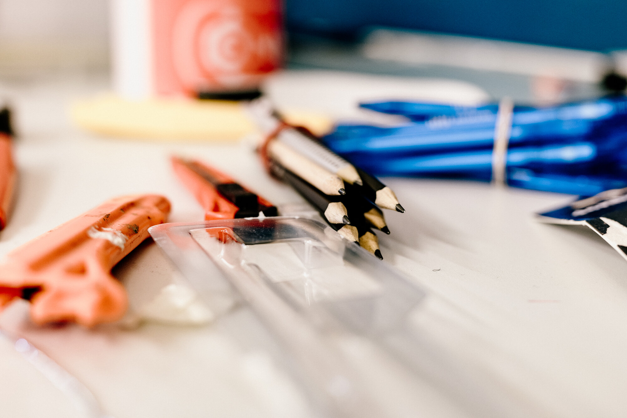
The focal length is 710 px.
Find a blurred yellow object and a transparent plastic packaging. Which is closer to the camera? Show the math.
Blurred yellow object: at (176, 119), depth ≈ 52.4 cm
Transparent plastic packaging: at (297, 293), depth ≈ 26.0 cm
Comparison: 26.0 < 52.4
Closer to the camera: transparent plastic packaging
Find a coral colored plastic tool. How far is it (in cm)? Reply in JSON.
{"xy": [219, 192], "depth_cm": 32.9}
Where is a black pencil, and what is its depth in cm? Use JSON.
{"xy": [314, 196], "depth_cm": 32.0}
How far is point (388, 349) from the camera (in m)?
0.238
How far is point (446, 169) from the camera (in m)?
0.420
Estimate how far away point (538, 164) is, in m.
0.406
